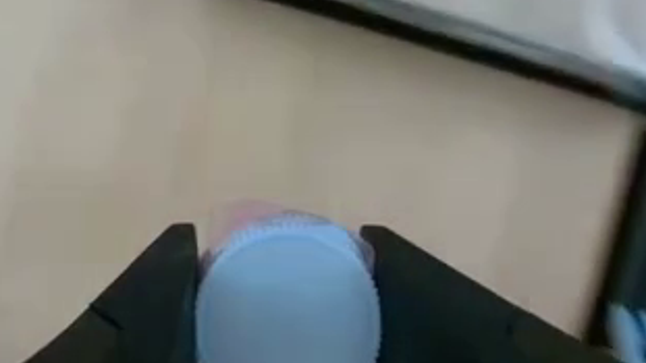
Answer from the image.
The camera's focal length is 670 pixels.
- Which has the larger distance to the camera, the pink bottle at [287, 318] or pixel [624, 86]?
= pixel [624, 86]
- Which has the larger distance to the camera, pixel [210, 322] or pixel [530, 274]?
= pixel [530, 274]
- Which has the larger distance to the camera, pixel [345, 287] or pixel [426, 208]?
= pixel [426, 208]
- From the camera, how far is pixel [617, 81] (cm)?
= 25.0
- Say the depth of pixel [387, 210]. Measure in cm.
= 27.3
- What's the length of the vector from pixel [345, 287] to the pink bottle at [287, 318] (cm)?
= 0.9
